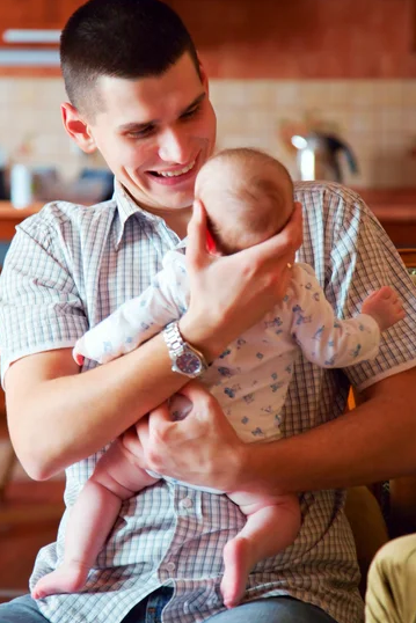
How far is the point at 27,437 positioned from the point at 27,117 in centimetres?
395

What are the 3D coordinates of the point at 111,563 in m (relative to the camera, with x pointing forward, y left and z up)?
(1.37, 0.13, -0.35)

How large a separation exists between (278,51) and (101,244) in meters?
3.68

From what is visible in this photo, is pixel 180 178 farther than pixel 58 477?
No

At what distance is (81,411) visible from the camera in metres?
1.31

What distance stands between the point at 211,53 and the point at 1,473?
90.4 inches

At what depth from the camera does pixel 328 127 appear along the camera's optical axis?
4898 millimetres

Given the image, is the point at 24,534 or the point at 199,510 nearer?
the point at 199,510

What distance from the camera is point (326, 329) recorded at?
1295mm

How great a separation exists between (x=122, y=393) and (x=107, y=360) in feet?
0.27

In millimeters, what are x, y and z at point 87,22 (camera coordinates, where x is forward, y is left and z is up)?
(1484, 179, 430)

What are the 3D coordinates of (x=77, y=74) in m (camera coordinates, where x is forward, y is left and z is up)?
(1.51, 0.20, 0.36)

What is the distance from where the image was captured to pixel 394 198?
184 inches

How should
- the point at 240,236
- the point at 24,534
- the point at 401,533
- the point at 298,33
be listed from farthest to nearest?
the point at 298,33 > the point at 24,534 > the point at 401,533 > the point at 240,236

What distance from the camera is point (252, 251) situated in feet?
4.09

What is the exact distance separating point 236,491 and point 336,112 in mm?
3863

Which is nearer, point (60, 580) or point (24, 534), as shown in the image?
point (60, 580)

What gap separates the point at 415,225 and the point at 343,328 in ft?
9.82

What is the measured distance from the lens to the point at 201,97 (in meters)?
1.45

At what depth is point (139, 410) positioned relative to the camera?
1.30 m

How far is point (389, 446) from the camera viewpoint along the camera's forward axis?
1357 millimetres

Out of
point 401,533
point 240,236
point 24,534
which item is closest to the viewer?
point 240,236

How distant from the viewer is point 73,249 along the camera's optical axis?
1.49 m
